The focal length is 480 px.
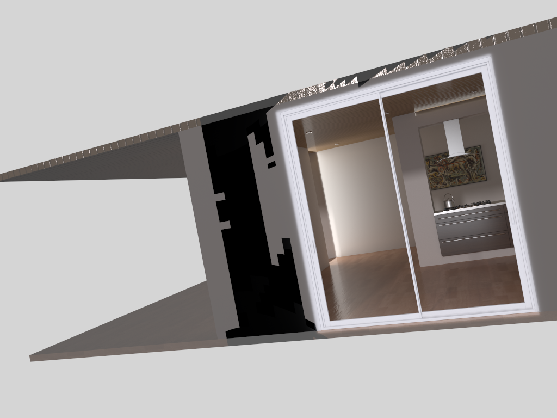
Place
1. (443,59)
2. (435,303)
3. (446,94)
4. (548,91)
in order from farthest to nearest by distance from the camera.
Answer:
(446,94) → (435,303) → (443,59) → (548,91)

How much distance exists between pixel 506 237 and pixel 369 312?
3.32m

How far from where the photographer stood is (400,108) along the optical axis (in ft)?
25.3

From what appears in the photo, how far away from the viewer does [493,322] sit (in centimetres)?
498

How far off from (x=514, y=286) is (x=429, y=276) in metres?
1.66

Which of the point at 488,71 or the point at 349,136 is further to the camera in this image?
the point at 349,136

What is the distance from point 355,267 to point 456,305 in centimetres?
432

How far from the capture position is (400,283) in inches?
295

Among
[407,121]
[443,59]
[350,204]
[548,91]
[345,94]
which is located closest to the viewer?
[548,91]

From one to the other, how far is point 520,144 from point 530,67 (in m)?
0.74

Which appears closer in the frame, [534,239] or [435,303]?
[534,239]

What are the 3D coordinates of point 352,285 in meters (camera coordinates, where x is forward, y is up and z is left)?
(8.06, -1.28, -1.24)

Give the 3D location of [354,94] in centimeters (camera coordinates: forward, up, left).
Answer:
(533, 127, -84)

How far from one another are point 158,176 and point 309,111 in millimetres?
6170

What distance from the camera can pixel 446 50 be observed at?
496cm

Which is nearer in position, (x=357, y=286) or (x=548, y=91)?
(x=548, y=91)

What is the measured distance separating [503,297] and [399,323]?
132cm

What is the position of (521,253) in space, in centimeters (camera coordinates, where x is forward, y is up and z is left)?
(490, -45, -247)

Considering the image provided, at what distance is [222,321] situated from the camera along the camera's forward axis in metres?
6.13

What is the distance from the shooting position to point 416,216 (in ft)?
28.0

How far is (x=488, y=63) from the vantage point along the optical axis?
15.9 ft

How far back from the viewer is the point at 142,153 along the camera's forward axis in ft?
23.9

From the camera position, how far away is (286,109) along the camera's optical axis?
18.4 feet
